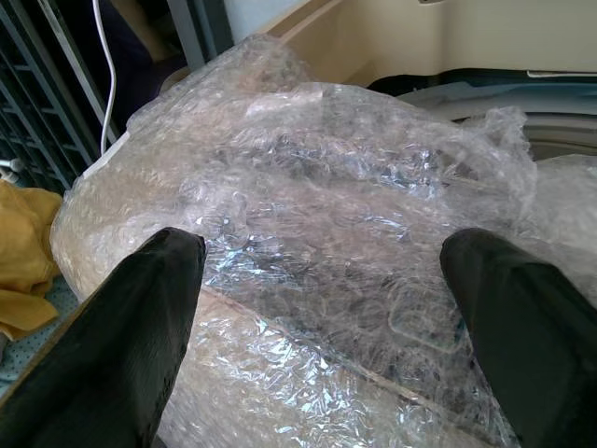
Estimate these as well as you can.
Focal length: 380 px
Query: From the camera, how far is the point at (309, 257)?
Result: 12.1 cm
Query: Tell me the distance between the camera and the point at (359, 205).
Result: 12.5 cm
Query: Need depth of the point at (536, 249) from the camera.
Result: 10.6 cm
